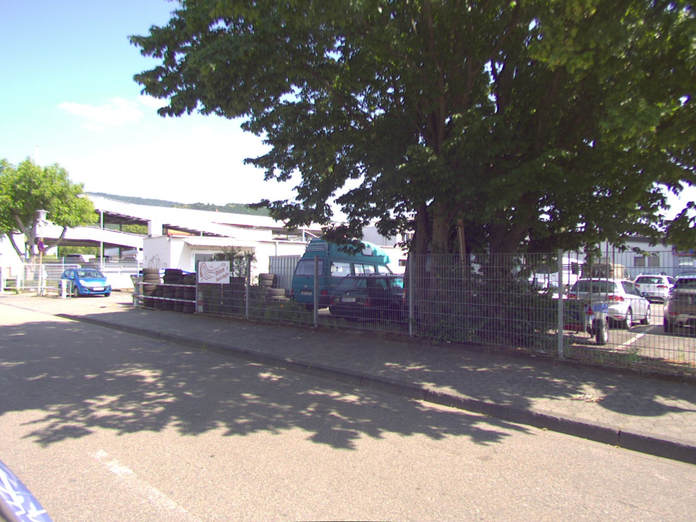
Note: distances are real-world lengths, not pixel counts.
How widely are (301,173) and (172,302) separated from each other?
660 centimetres

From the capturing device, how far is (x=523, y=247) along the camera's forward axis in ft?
26.6

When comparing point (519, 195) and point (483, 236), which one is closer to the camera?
point (519, 195)

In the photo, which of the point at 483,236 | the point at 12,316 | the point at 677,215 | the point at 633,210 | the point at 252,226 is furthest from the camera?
the point at 252,226

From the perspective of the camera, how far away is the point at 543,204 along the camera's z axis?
26.3ft

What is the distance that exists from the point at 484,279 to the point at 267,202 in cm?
519

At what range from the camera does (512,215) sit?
7575mm

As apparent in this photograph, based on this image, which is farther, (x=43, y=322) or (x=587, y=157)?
(x=43, y=322)

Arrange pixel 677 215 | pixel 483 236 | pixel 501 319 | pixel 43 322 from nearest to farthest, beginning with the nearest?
1. pixel 677 215
2. pixel 501 319
3. pixel 483 236
4. pixel 43 322

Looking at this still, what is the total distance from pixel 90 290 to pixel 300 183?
1599 centimetres

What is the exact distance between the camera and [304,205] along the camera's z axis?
32.7 feet

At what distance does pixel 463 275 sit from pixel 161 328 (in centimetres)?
723

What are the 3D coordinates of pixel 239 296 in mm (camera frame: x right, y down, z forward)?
(-3147, 995, 12639)

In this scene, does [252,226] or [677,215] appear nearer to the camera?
[677,215]

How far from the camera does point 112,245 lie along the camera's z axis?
46465 mm

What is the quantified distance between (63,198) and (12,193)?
3233mm

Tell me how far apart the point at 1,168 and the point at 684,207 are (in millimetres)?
42147

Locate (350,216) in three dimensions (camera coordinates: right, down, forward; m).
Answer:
(0.08, -1.31, 13.06)

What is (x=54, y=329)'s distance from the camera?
1101cm

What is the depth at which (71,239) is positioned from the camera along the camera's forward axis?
41.7 metres

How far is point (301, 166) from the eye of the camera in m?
10.7

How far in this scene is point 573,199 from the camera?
9.09m

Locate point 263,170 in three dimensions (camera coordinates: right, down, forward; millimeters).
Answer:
(-2067, -2162, 10620)
